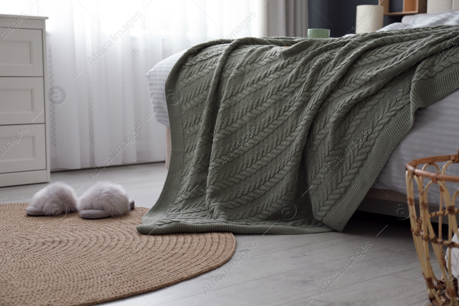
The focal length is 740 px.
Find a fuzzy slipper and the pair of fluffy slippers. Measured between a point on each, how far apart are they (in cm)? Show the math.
Fuzzy slipper: at (104, 201), depth ~ 310.9 cm
Pair of fluffy slippers: at (84, 204), depth ~ 313.6 cm
Gap across the image ~ 8.9 cm
Depth gap = 313.6 - 310.9 = 2.7 cm
Distance = sqrt(gap across the image**2 + depth gap**2) = sqrt(8.9**2 + 2.7**2) = 9.3 cm
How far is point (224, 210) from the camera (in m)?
2.98
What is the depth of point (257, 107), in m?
3.06
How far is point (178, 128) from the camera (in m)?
3.26
